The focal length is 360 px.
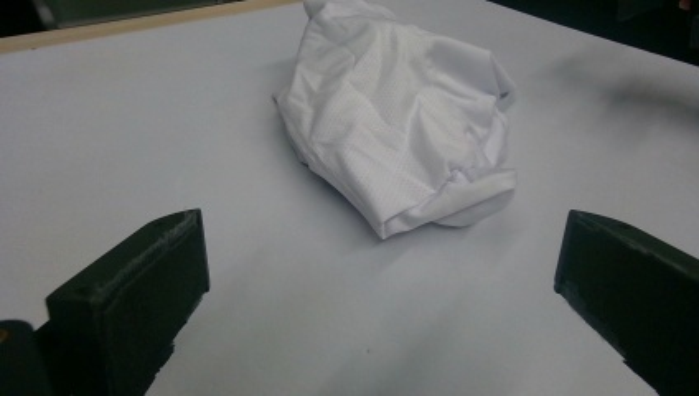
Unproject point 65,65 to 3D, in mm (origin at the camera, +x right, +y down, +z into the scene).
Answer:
(-242, -113, 302)

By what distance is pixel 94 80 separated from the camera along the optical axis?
11.39 inches

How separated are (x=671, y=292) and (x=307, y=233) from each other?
158 mm

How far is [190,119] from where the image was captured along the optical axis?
263mm

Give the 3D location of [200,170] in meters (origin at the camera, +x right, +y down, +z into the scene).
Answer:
(-0.094, -0.017, 0.226)

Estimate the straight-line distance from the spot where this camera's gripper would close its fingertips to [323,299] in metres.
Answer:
0.07

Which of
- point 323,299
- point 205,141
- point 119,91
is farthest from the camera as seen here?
point 119,91

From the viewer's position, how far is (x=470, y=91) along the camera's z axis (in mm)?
263

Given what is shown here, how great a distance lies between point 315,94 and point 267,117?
64mm

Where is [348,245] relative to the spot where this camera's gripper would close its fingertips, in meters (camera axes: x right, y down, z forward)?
(-0.010, 0.018, 0.082)

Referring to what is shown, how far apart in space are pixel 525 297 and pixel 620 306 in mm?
121

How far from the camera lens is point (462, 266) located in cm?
19.4

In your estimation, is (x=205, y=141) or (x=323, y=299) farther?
(x=205, y=141)

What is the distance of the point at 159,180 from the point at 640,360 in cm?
23.0

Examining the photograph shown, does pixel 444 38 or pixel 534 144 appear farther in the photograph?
pixel 534 144

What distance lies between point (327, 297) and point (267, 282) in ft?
0.10

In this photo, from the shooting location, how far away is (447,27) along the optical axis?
18.73 inches

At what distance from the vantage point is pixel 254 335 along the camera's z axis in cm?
15.5

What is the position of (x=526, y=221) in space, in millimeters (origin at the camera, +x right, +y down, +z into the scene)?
(112, 15, 225)

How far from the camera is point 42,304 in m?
0.15

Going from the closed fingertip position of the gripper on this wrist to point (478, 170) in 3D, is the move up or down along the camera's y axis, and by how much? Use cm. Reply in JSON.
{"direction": "up", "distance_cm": 2.4}

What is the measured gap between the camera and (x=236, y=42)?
14.49 inches

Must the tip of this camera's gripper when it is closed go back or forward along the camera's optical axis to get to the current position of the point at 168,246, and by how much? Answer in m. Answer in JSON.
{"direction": "back", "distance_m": 0.042}

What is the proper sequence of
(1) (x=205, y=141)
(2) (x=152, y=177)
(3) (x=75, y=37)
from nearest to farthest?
(2) (x=152, y=177)
(1) (x=205, y=141)
(3) (x=75, y=37)

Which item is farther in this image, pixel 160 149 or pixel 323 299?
pixel 160 149

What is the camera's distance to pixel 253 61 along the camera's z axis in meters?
0.34
